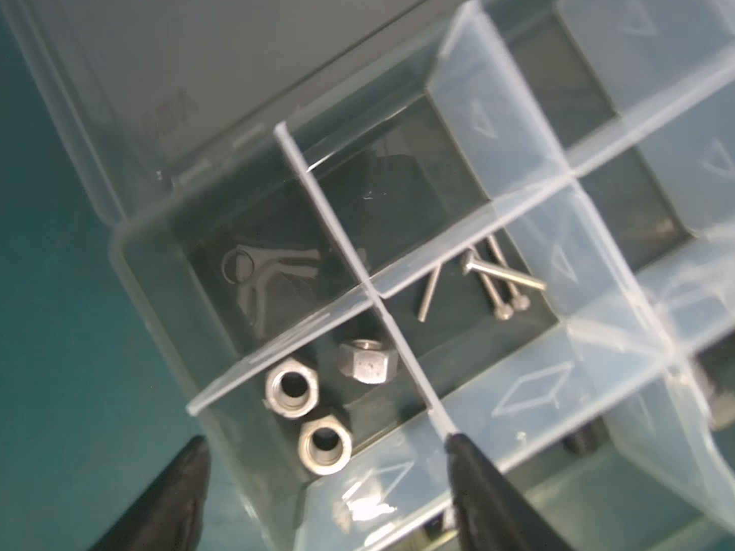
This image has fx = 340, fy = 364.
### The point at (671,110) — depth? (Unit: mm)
123 mm

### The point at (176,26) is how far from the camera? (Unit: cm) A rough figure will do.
15 cm

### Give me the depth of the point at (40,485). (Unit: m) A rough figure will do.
0.16 m

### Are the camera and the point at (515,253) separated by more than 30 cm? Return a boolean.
false

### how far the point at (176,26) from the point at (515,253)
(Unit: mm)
193 mm

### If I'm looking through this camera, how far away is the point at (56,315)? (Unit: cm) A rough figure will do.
15 cm

